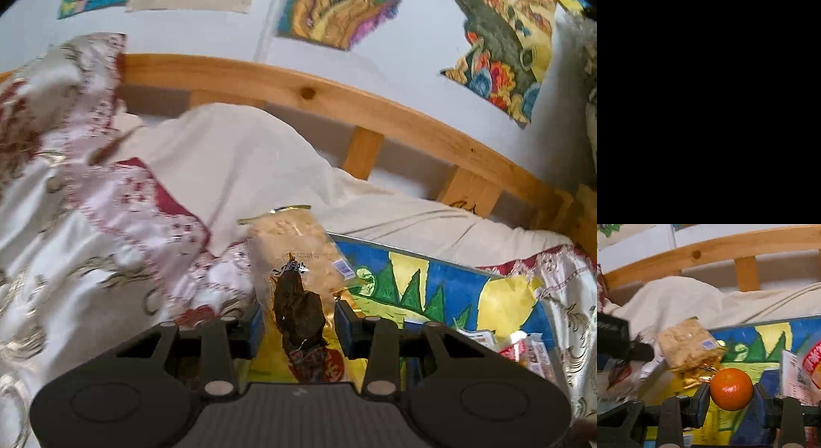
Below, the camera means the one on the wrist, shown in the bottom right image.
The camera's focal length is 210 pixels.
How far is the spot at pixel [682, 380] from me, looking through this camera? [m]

0.287 meters

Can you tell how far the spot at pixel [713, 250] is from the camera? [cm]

44.6 centimeters

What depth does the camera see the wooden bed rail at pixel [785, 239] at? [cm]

38.3 centimeters

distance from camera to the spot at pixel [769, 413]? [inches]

3.7 inches

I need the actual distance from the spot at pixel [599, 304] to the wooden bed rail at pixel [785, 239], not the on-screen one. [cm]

48.6 centimeters

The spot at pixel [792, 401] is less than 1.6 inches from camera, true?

no

